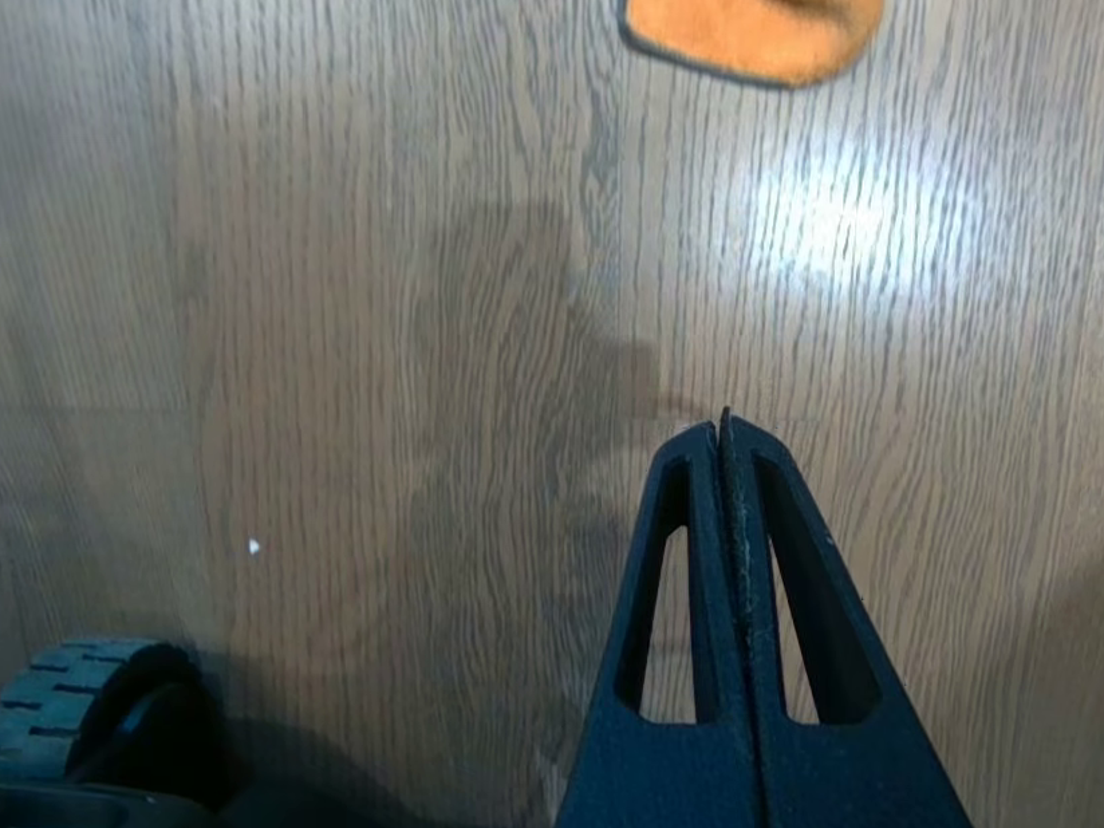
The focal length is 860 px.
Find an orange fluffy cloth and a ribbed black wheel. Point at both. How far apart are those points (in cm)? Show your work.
Orange fluffy cloth: pixel (769, 42), depth ~ 43.7 cm
Ribbed black wheel: pixel (85, 681), depth ~ 45.1 cm
Gap in the image plane ~ 48.9 cm
Depth gap = 45.1 - 43.7 = 1.4 cm
Total distance = sqrt(gap in the image plane**2 + depth gap**2) = sqrt(48.9**2 + 1.4**2) = 48.9 cm
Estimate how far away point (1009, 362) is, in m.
0.479
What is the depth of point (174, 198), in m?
0.477
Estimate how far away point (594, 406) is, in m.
0.495
